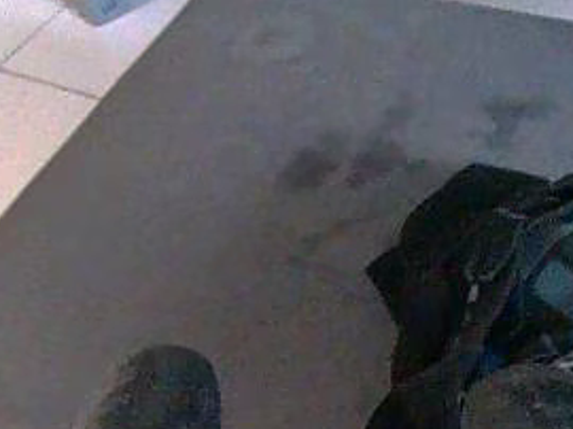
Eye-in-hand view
Distance of pixel (41, 396) from the lens (centimetres)? Answer in JSON.
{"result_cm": 56.7}
Which is nearer in depth, pixel (270, 232) or pixel (211, 113)? Answer in JSON.
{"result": "pixel (270, 232)"}
Compute the depth of pixel (374, 164) in camera coordinates. In centimetres, please. Answer in JSON.
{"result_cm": 63.5}
Am I right that pixel (357, 187) is closer to the camera than pixel (189, 362), or not? Answer in JSON.
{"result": false}
So how far is pixel (41, 396) from pixel (374, 164) (centimetres)? Answer in JSON.
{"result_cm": 28.7}
What distance separates pixel (149, 313) from the camera (centimetres)? Answer in JSON.
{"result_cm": 58.5}
